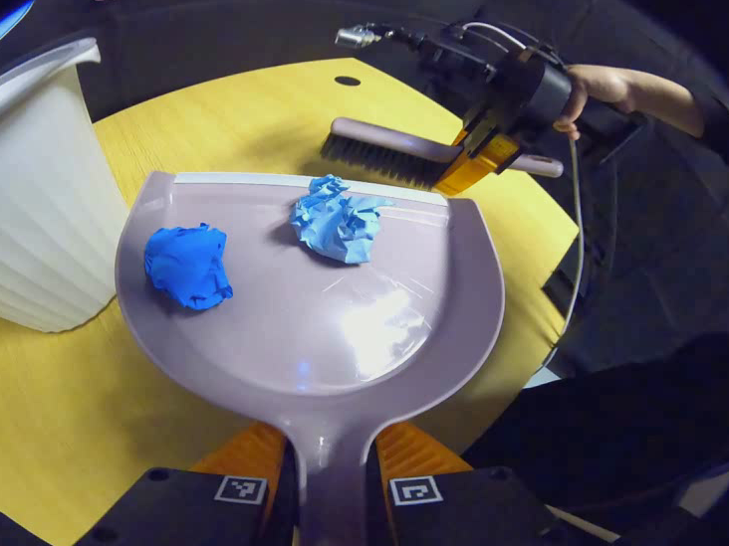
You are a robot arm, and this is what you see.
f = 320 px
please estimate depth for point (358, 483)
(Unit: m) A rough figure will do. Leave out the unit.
0.09
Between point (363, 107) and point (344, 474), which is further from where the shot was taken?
point (363, 107)
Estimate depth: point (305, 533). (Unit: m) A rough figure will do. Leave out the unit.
0.07
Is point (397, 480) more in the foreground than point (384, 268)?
yes
